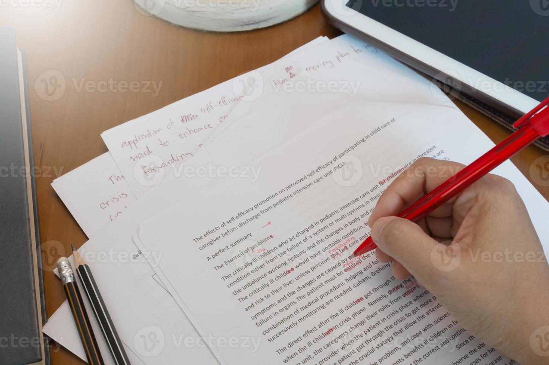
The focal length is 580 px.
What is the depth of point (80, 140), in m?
0.298
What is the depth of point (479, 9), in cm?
31.3
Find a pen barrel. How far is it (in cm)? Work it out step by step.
Position in the image: (471, 173)
Opposite edges: (401, 217), (535, 129)
Apparent span = √((535 - 401)² + (217 - 129)²) = 160 px
Actual span ≈ 6.5 cm
Distance = focal length × actual span / apparent span = 580 × 6.5 / 160 = 23.6 cm
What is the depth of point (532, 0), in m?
0.313
